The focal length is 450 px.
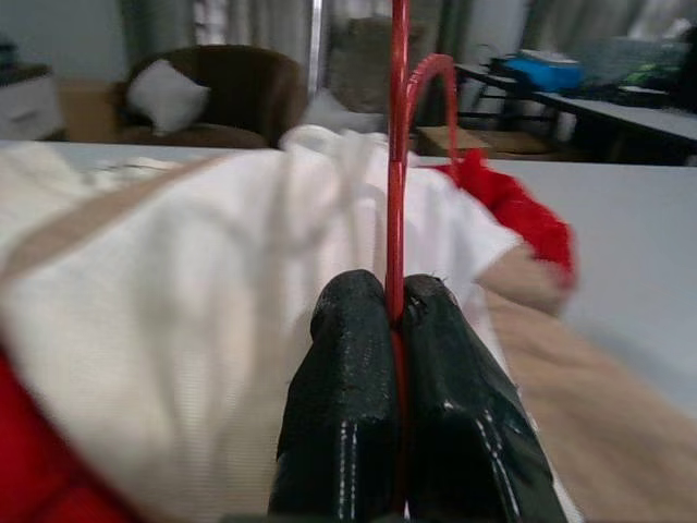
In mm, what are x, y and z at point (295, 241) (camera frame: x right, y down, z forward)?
(-19, -6, 141)

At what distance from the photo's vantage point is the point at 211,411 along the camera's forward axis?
3.88 inches

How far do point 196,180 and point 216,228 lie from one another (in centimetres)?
2.7

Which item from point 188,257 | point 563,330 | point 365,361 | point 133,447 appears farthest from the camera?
point 563,330

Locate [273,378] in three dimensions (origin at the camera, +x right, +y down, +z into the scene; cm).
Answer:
(-1.9, 2.8, 10.5)

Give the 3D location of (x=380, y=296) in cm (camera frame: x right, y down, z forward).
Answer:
(0.5, 0.7, 8.5)

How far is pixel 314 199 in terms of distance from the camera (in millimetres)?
157

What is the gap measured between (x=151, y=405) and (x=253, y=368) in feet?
0.077

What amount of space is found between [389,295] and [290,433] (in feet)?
0.108

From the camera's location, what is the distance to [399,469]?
63mm

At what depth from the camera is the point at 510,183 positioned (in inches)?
13.17

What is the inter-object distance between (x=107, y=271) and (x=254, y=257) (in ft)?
0.131

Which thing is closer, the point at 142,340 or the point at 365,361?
the point at 365,361

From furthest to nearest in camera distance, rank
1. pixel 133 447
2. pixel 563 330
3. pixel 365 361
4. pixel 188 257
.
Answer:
pixel 563 330, pixel 188 257, pixel 133 447, pixel 365 361

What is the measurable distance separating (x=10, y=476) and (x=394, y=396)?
0.300 feet

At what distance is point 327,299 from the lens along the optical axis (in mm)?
85

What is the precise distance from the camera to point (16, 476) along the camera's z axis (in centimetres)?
9.6

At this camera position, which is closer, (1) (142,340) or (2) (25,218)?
(1) (142,340)

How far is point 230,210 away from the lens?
147 mm

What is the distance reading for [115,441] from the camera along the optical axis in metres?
0.094

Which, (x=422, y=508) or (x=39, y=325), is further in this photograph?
(x=39, y=325)

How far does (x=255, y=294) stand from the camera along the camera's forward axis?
124 mm

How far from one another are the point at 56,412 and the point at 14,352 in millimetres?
20
